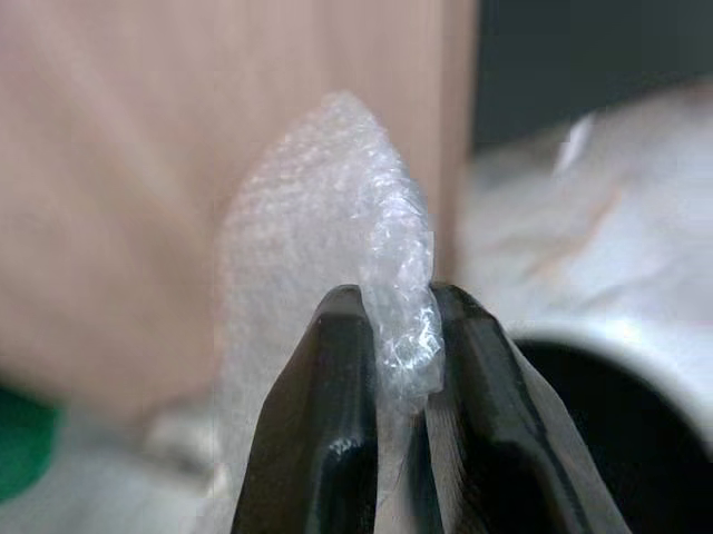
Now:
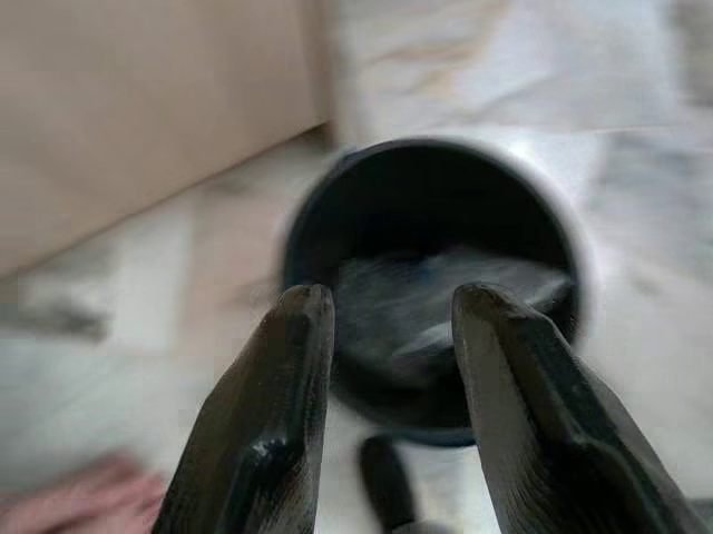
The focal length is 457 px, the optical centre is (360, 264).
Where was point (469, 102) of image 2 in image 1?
[574, 294]
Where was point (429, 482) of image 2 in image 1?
out of view
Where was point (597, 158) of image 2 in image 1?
out of view
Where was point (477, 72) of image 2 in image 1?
[580, 268]
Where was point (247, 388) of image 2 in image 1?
on the gripper
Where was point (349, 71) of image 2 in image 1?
[458, 260]
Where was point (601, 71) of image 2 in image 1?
out of view
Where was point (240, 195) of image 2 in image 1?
hidden
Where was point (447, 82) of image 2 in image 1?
[551, 275]
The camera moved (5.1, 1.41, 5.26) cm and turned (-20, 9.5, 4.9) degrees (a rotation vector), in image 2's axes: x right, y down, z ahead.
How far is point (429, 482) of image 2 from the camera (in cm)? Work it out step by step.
In image 1: out of view, so can't triangulate
Depth ≈ 61.4 cm
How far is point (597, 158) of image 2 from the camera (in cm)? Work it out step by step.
In image 1: out of view, so can't triangulate
Depth ≈ 76.8 cm
